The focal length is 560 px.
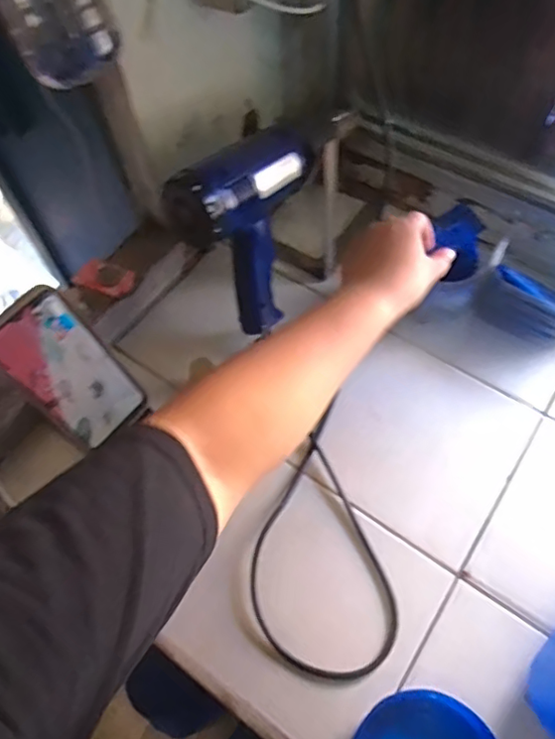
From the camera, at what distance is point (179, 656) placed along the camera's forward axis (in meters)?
0.488

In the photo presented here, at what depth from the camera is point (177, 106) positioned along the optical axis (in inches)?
22.93

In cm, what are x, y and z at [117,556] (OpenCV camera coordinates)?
(-6.9, 8.1, 24.4)

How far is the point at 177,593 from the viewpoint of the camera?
0.288m

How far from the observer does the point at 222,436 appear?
342mm

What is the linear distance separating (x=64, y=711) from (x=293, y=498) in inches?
13.86

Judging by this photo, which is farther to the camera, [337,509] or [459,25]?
[459,25]

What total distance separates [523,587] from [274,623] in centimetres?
22.5

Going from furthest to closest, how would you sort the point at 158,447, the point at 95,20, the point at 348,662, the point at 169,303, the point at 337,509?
the point at 169,303 → the point at 337,509 → the point at 348,662 → the point at 95,20 → the point at 158,447

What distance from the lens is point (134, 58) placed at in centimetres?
50.7

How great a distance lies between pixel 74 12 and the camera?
1.354 ft

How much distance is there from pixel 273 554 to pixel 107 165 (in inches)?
18.75

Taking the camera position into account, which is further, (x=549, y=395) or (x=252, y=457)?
(x=549, y=395)

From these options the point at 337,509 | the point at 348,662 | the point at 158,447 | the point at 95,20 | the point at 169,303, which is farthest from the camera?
the point at 169,303

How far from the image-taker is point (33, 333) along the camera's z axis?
1.488 ft

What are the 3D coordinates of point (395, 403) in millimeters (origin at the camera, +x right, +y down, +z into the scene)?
(129, 37, 611)

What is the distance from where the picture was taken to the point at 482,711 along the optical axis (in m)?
0.469

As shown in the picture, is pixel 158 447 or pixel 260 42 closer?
pixel 158 447

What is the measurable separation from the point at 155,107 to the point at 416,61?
34.3 cm

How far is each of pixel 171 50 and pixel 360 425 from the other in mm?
422

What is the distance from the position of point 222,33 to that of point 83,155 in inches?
8.15

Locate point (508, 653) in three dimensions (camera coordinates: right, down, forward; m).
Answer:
(0.199, 0.244, 0.484)

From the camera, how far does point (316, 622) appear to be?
0.508 meters
